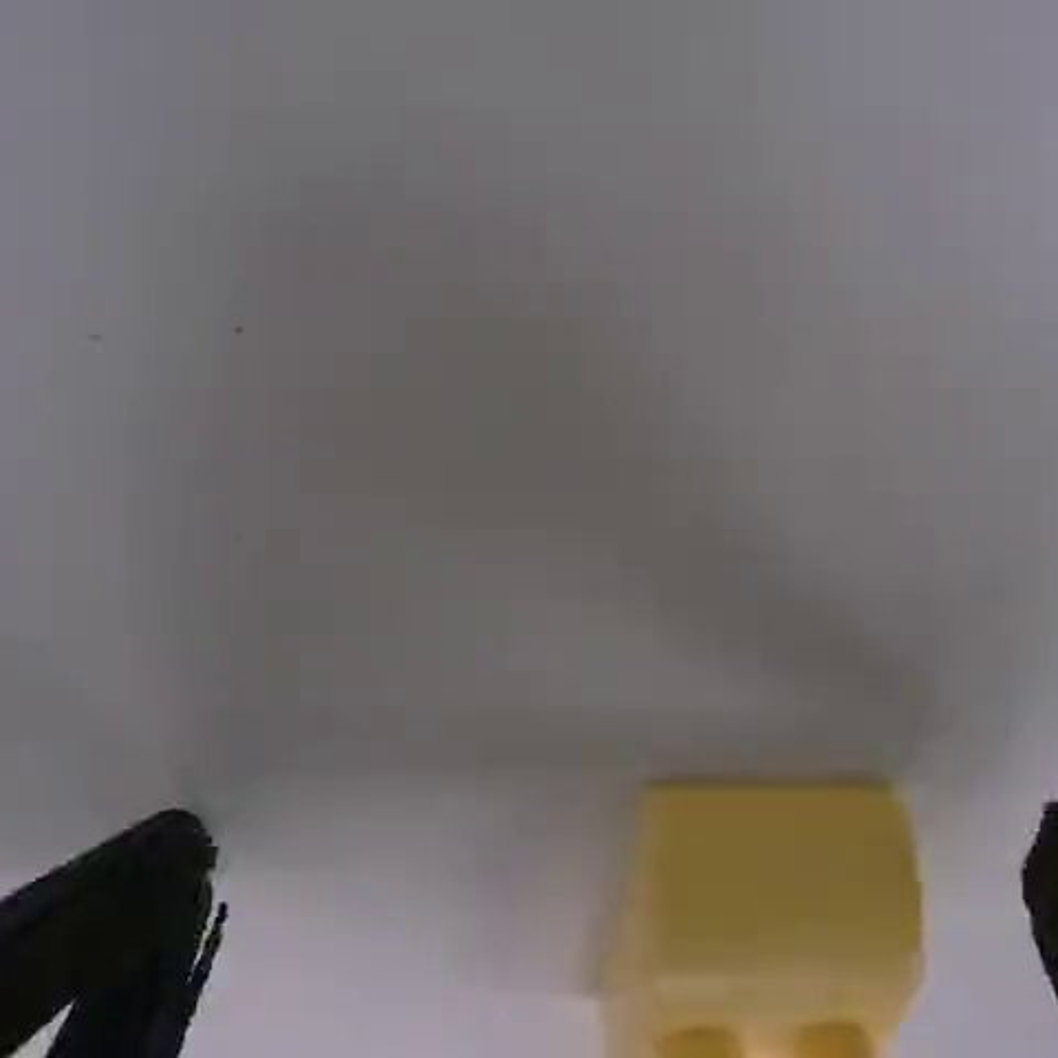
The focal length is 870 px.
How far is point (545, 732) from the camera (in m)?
0.10
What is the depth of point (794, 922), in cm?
9.3
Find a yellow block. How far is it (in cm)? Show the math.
Location: (772, 915)
Edges: (620, 920), (918, 920)
Apparent span = 918 - 620 = 298 px
Actual span ~ 3.4 cm
Depth = focal length * actual span / apparent span = 870 * 3.4 / 298 = 9.9 cm
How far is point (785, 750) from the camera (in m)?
0.10
